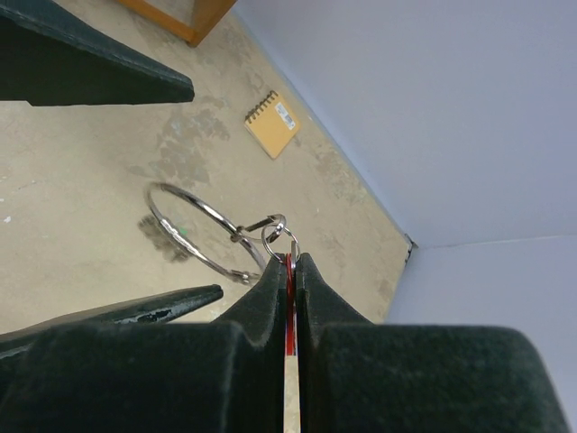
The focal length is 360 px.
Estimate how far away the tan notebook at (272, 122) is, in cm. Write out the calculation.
Real size ≈ 8.4 cm
Opposite edges: (258, 104), (288, 141)
Size in pixels = √((288 - 258)² + (141 - 104)²) = 48 px
Depth = focal length × real size / size in pixels = 360 × 8.4 / 48 = 63.0 cm
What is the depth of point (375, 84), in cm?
63.4
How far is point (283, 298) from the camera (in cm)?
9.7
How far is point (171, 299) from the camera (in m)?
0.117
